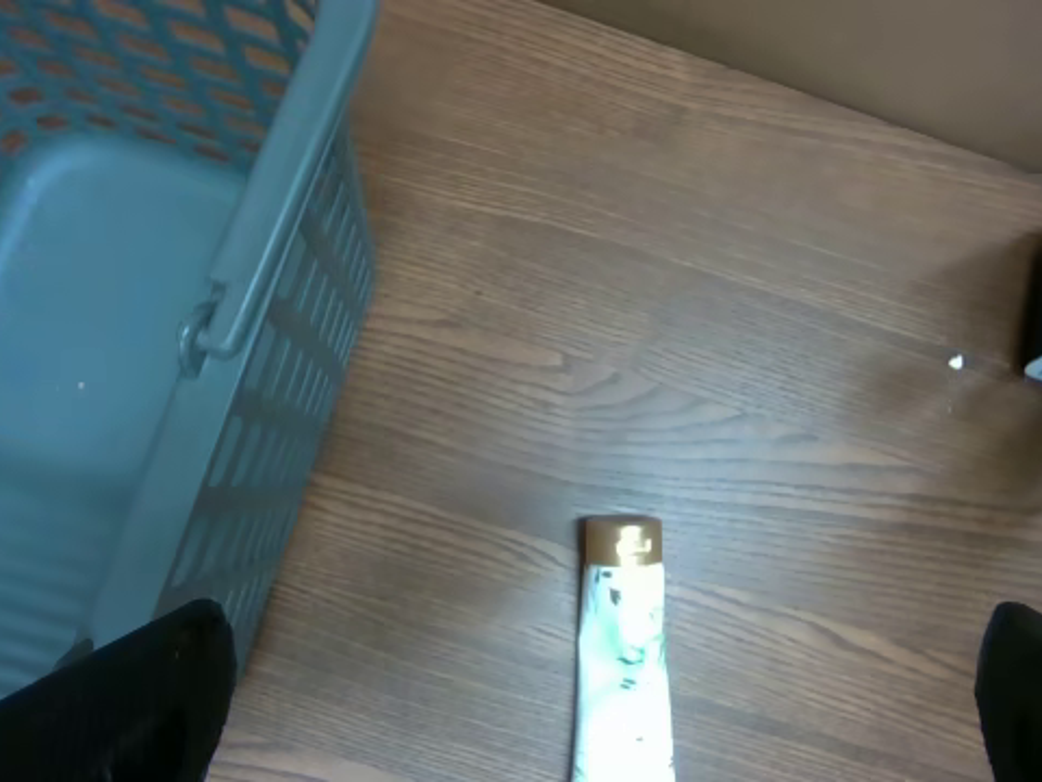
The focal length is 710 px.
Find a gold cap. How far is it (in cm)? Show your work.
Position in the image: (619, 539)
Edge pixels: (585, 540), (661, 540)
Size in the image = 661 - 585 = 76 px
Real size ~ 4.7 cm
Depth = focal length * real size / size in the image = 710 * 4.7 / 76 = 43.9 cm
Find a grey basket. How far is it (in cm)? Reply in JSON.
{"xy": [137, 240], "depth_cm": 45.8}
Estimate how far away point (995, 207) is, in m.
0.544
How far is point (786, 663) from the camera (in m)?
0.470
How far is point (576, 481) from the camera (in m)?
0.470
